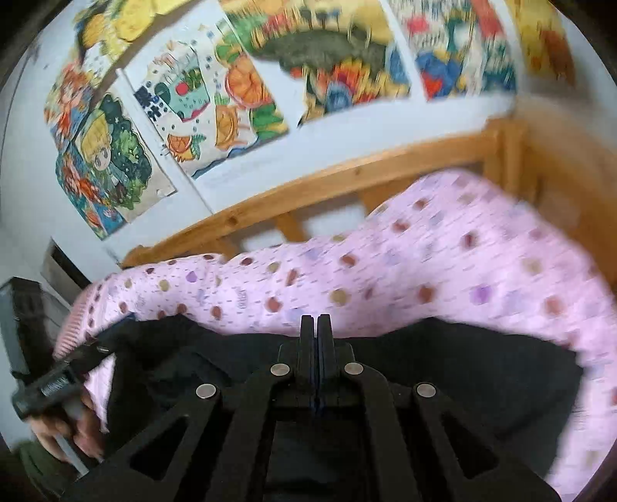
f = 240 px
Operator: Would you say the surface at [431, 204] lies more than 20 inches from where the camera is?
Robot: no
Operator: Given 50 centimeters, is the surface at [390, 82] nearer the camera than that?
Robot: yes
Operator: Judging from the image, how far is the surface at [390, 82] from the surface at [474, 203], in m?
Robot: 0.279 meters
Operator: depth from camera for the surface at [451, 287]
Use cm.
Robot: 17.9 centimeters
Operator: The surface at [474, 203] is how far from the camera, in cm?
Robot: 21.6 centimeters
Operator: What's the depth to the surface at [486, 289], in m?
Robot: 0.158 meters
